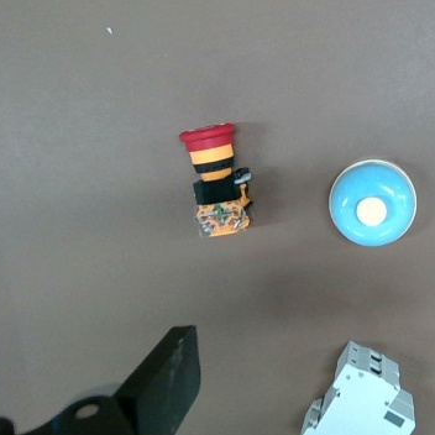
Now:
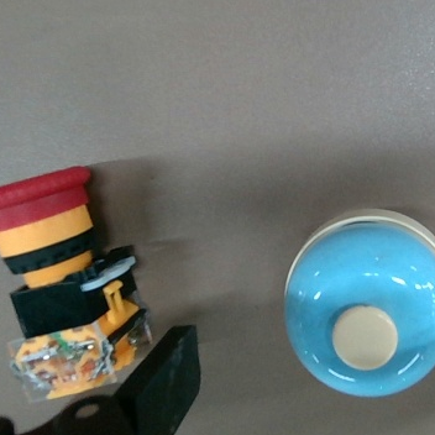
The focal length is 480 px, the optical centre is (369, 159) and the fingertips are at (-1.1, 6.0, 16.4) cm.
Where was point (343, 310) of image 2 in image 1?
[361, 200]
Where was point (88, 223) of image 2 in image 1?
[231, 153]
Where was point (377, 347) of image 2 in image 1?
[376, 216]
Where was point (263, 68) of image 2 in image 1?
[327, 81]
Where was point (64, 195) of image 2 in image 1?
[223, 137]
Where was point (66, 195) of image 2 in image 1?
[224, 137]
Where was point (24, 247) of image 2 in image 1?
[203, 161]
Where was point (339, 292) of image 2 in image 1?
[359, 192]
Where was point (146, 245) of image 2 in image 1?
[256, 168]
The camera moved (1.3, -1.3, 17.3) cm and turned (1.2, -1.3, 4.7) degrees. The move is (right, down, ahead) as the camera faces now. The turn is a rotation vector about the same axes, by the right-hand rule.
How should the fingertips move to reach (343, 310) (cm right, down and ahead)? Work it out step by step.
Same point in image 1: (361, 200)
Lens distortion: small
With the camera's turn undone = (361, 200) rotated by (-1.2, 1.3, -4.7) degrees = (376, 210)
Shift in y = 210 − 310 = -100 px
Pixels from centre = 210 − 159 = 51 px
Depth = (focal length × move down − pixels from centre × move ahead) ÷ shift = (480 × (-1.3) − 51 × 17.3) ÷ (-100) = (-624 − 882.3) ÷ (-100) = -1506.3 ÷ (-100) = 15.1 cm
Right of the camera = (x − centre x) × depth ÷ focal length = (343 − 369) × 15.1 ÷ 480 = -0.8 cm
Down from the camera = (y − centre y) × depth ÷ focal length = (310 − 159) × 15.1 ÷ 480 = 4.8 cm
Offset = (right, down, depth) − fingertips = (-0.8, 4.8, 15.1) − (-1.1, 6.0, 16.4) = (0.3, -1.2, -1.3) cm
Between the fingers? maybe
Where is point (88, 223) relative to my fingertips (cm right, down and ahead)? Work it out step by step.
Same point in image 1: (231, 153)
Lens distortion: small
With the camera's turn undone = (231, 153) rotated by (-1.2, 1.3, -4.7) degrees = (243, 174)
Shift in x = 243 − 88 = 155 px
Pixels from centre = 243 − 369 = -126 px
Depth = (focal length × move right − pixels from centre × move ahead) ÷ shift = (480 × 1.3 − (-126) × 17.3) ÷ 155 = (624 − (-2179.8)) ÷ 155 = 2803.8 ÷ 155 = 18.1 cm
Right of the camera = (x − centre x) × depth ÷ focal length = (88 − 369) × 18.1 ÷ 480 = -10.6 cm
Down from the camera = (y − centre y) × depth ÷ focal length = (223 − 159) × 18.1 ÷ 480 = 2.4 cm
Offset = (right, down, depth) − fingertips = (-10.6, 2.4, 18.1) − (-1.1, 6.0, 16.4) = (-9.5, -3.6, 1.7) cm
Between the fingers? no
